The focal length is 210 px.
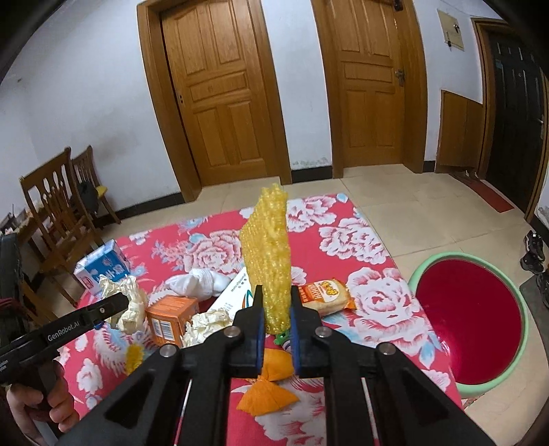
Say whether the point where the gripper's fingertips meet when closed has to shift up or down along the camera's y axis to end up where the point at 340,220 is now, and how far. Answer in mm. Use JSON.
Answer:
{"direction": "up", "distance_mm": 68}

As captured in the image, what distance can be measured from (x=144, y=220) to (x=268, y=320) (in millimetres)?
2085

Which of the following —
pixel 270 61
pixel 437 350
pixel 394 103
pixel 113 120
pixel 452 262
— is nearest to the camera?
pixel 437 350

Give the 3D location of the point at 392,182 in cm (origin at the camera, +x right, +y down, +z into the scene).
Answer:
(100.0, -48.4, 156.3)

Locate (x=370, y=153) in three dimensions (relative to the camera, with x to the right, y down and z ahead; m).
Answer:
(0.926, -0.826, 1.793)

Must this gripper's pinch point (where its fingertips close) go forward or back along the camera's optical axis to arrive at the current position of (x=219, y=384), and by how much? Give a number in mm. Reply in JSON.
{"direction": "back", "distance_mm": 81}

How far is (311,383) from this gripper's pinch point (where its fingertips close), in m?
0.110

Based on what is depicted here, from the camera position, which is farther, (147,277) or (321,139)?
(321,139)

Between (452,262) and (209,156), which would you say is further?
(209,156)

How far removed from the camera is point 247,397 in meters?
0.154

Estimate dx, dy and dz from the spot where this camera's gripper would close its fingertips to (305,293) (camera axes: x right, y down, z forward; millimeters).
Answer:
(31, 20, 83)

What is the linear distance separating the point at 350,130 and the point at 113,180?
233.4 cm

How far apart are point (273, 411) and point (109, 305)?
0.182m

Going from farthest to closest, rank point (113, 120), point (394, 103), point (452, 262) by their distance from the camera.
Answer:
point (394, 103) > point (113, 120) > point (452, 262)

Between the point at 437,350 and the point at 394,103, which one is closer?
the point at 437,350

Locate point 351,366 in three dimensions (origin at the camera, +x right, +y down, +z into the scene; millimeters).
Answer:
(24, 41, 55)

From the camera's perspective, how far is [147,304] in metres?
0.184

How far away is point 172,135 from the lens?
145.3 cm

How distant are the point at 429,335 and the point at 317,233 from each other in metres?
0.226

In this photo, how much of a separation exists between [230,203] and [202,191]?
0.483 m

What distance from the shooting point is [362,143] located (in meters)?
1.730

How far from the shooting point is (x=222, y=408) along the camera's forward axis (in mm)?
41

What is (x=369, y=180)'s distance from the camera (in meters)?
1.629

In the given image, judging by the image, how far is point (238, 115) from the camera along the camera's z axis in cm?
156.2

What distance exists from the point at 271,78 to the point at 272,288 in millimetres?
1604

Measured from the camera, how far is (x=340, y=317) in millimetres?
212

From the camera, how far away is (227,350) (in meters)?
0.067
